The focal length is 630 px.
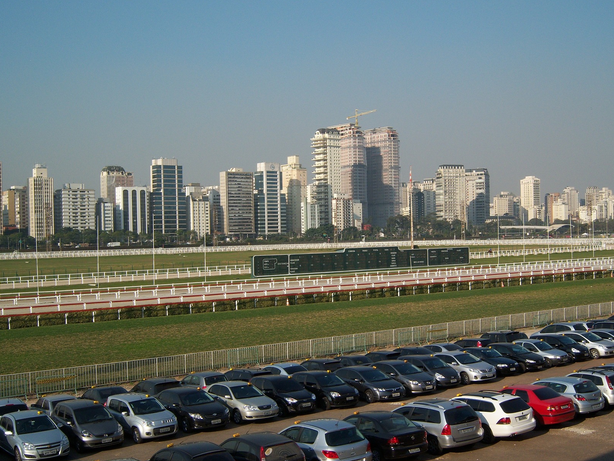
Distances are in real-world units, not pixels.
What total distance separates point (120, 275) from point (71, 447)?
56.2 meters

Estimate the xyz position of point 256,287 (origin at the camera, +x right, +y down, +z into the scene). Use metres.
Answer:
(-4.10, 4.66, 51.35)

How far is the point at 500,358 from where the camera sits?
73.5 feet

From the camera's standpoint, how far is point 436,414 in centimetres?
1436

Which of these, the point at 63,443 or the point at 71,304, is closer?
the point at 63,443

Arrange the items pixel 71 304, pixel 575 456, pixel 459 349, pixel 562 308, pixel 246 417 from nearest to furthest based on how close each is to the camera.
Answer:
pixel 575 456 < pixel 246 417 < pixel 459 349 < pixel 562 308 < pixel 71 304

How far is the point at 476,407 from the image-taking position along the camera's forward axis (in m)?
15.5

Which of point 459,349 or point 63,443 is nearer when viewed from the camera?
point 63,443

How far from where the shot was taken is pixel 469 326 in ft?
103

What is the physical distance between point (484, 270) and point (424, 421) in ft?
178

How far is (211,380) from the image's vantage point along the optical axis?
65.5 feet

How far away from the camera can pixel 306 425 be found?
13.4 meters

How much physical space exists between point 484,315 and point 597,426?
2330 centimetres

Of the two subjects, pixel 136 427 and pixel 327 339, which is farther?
pixel 327 339

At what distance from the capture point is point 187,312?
42.0m

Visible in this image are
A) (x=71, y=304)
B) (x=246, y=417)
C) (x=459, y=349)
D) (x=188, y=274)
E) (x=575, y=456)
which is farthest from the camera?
(x=188, y=274)

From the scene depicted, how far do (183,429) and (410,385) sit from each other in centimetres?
703

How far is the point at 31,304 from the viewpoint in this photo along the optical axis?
43.7 metres

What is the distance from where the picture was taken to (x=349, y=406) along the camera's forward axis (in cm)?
1830

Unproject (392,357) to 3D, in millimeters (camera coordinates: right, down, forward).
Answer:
(3181, 4713, 23479)

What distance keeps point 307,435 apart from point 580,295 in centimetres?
4051

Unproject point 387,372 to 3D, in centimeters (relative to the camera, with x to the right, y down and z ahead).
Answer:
(263, 464, 2064)

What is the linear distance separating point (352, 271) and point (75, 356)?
3609 cm
